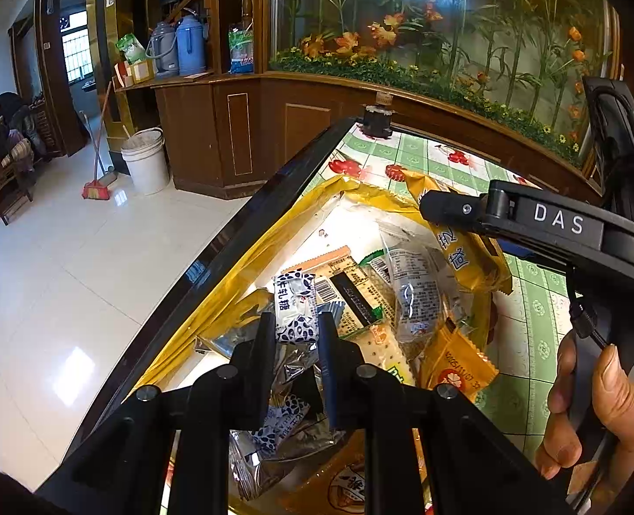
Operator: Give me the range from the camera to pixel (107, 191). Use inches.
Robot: 58.2 inches
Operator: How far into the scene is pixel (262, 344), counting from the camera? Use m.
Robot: 0.094 metres
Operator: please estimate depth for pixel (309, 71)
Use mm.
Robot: 1041 millimetres
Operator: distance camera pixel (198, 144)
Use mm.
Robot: 1275 millimetres
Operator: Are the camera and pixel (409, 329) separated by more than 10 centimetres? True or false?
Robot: true
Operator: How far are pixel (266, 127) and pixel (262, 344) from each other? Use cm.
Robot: 140.1 centimetres
